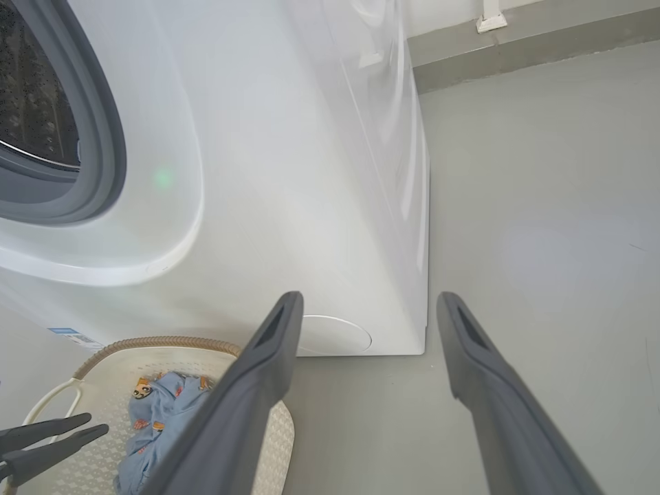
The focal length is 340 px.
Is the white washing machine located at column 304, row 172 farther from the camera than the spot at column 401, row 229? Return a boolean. False
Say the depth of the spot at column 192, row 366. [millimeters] 425
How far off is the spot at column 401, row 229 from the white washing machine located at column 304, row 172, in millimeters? 151
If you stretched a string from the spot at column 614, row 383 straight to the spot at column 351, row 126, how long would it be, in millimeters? 352
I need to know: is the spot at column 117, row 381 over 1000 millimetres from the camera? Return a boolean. False
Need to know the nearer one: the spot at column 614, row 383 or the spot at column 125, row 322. spot at column 614, row 383
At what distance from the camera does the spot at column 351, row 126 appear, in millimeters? 209
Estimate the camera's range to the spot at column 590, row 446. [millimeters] 282
